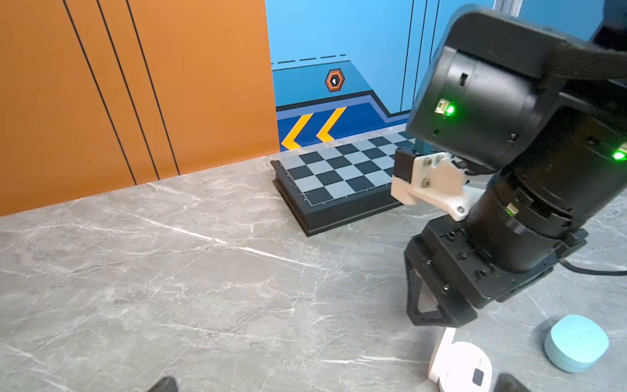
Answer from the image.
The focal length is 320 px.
Between the closed blue case at pixel (576, 341) and the surface at (64, 212), which is further from where the shot was taken? -> the surface at (64, 212)
Between the surface at (269, 99) and the surface at (322, 351), which is further from where the shot was taken? -> the surface at (269, 99)
Between the surface at (134, 296) and the surface at (223, 391), which is further from where the shot was taken? -> the surface at (134, 296)
Between the surface at (22, 375) and the surface at (350, 241), which is further from where the shot was taken? -> the surface at (350, 241)
How far is the surface at (22, 375) to the closed blue case at pixel (576, 341)? -> 52.6 cm
Measure the straight-line distance from the surface at (134, 296) to the surface at (322, 351). -> 22.9 cm
